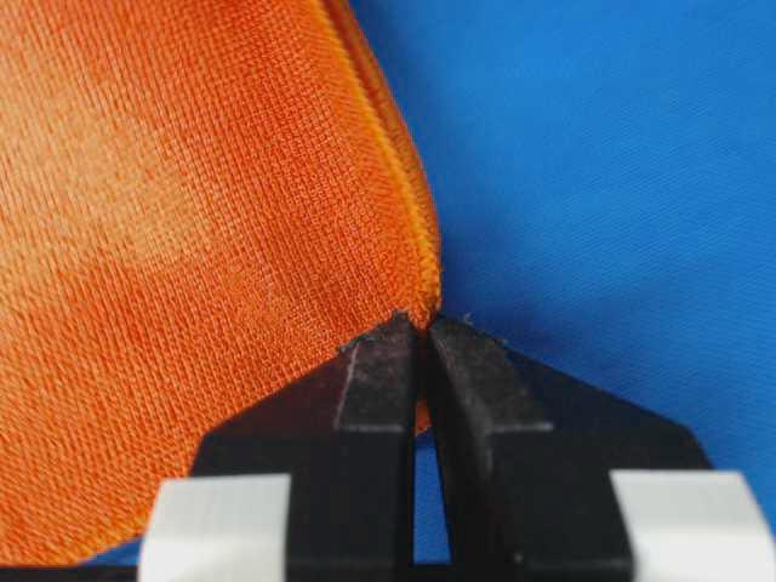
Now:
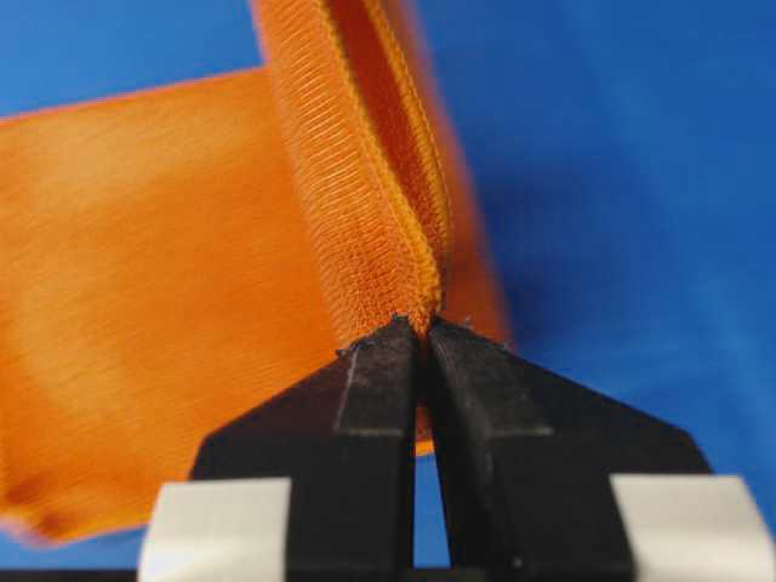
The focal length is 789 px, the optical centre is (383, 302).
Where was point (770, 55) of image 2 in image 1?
out of view
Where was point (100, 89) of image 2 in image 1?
out of view
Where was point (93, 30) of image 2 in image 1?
out of view
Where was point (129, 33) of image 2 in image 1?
out of view
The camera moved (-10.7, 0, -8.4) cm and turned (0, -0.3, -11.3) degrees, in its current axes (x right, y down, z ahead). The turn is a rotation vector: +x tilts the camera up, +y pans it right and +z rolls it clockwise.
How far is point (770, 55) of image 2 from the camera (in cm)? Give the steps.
In image 1: out of view, so can't triangulate
Depth by eye ≈ 29.8 cm
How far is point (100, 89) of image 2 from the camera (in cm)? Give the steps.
In image 1: out of view, so can't triangulate
Depth by eye ≈ 28.8 cm
